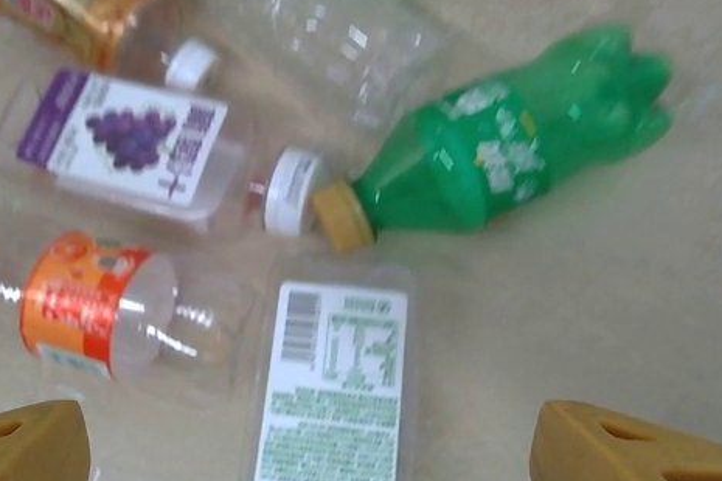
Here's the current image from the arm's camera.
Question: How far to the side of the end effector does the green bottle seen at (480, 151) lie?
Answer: right by 6.7 centimetres

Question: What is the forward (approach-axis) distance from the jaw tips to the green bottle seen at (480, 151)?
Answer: 16.1 centimetres

